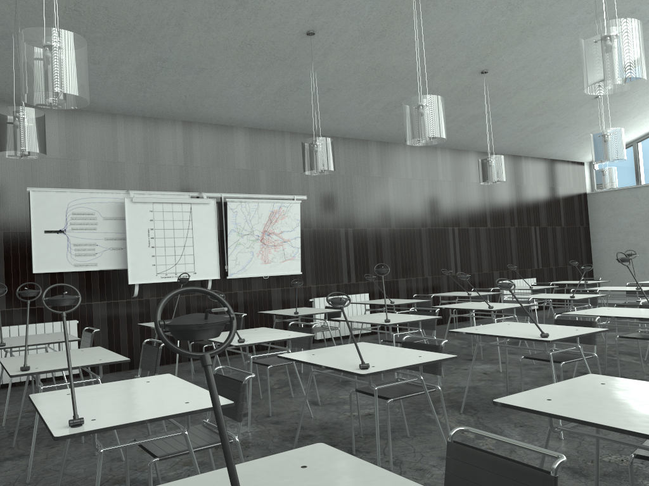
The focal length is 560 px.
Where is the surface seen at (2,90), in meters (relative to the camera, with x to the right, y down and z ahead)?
(-3.59, -1.70, 6.26)

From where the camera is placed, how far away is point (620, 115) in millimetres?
10744

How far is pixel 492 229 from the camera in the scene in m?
11.0

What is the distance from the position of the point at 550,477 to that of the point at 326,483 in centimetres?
58

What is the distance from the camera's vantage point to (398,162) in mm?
9771

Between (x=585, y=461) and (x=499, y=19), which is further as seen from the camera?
(x=499, y=19)

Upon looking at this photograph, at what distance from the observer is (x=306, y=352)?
12.0ft

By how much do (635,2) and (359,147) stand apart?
4.28 meters

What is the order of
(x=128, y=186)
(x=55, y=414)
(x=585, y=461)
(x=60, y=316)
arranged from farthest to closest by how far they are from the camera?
(x=128, y=186), (x=60, y=316), (x=585, y=461), (x=55, y=414)

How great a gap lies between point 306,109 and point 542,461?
6580mm

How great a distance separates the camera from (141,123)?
7325 millimetres

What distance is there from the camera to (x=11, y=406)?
5.39 m

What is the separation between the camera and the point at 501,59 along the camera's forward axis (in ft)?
25.9

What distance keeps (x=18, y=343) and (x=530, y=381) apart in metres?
4.69

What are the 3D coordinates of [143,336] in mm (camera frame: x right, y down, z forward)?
(-2297, 1195, 7135)

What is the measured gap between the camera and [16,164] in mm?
6459

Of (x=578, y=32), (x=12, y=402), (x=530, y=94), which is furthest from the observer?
(x=530, y=94)

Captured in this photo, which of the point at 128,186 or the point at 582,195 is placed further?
the point at 582,195

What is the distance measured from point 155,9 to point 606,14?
5704 millimetres

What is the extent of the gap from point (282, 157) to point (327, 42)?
2176 millimetres

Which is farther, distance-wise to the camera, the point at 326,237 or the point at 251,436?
the point at 326,237

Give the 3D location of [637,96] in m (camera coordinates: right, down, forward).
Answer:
(5.62, -2.63, 10.07)

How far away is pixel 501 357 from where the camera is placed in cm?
663
